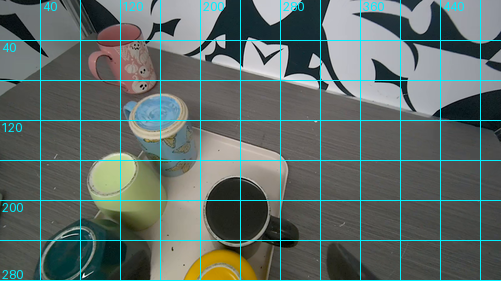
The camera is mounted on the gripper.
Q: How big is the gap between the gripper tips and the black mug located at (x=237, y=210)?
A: 0.145 m
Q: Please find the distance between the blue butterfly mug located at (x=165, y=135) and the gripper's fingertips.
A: 0.215 m
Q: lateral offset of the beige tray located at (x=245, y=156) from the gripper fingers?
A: 0.015 m right
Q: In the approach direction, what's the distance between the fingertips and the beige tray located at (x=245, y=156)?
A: 0.271 m
